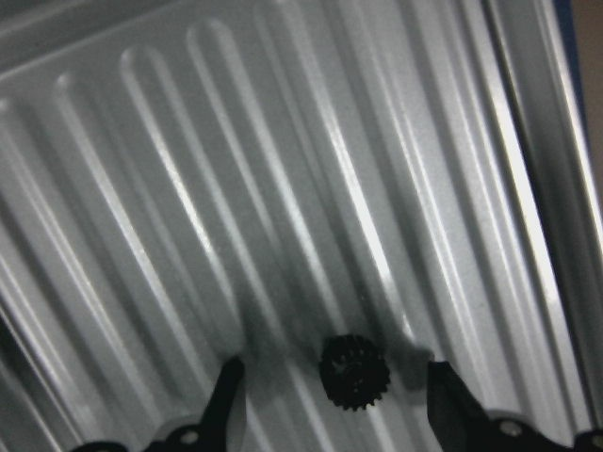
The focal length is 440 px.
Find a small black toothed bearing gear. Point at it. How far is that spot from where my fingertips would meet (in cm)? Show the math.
Where the fingertips would meet: pixel (335, 383), depth ~ 16.0 cm
Small black toothed bearing gear: pixel (354, 372), depth ~ 14.4 cm
Forward = object depth - fingertip depth = 14.4 - 16.0 = -1.6 cm
Right of the fingertips ~ 0.5 cm
Down from the fingertips ~ -0.9 cm
Total distance = sqrt(forward**2 + right**2 + down**2) = sqrt((-1.6)**2 + 0.5**2 + (-0.9)**2) = 1.9 cm
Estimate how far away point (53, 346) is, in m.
0.15
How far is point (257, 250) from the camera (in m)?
0.14
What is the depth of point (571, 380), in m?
0.16
